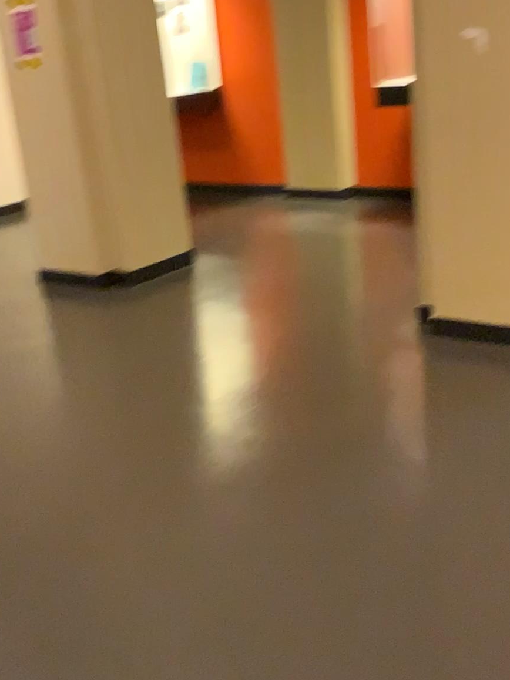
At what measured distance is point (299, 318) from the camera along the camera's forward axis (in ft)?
15.3

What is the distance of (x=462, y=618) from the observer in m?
2.27

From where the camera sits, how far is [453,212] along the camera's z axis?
391 cm

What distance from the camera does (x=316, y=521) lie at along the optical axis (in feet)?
9.09

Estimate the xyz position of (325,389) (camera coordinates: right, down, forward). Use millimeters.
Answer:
(282, 195, 3741)

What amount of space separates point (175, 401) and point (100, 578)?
1.24 m

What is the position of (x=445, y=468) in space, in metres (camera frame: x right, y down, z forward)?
(0.61, 0.41, 3.01)

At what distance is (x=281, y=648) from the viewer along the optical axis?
223 cm

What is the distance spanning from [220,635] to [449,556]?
0.66 m

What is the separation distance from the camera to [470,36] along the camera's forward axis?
363 centimetres

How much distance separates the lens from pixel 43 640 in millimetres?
2344

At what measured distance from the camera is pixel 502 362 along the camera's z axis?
3.83m

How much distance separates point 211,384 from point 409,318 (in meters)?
1.12

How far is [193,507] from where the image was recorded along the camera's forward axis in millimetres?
2911

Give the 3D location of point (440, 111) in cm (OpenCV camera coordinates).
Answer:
(75, -93, 381)
